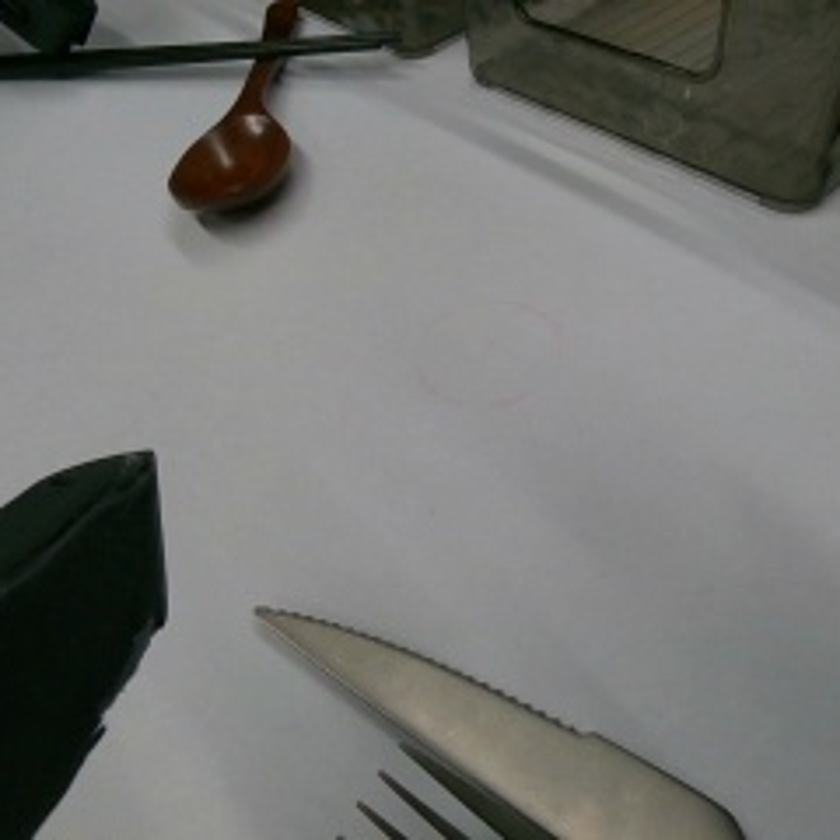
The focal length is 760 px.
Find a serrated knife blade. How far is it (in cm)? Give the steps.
Location: (586, 789)
Opposite edges: (470, 780), (511, 699)
Size in pixels = sqrt((511 - 470)^2 + (780 - 699)^2) = 91 px
True size: about 1.6 cm
Distance from the camera = focal length * true size / size in pixels = 760 * 1.6 / 91 = 13.4 cm
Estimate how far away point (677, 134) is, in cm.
23.7
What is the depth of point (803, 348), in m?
0.189
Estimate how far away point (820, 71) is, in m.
0.195
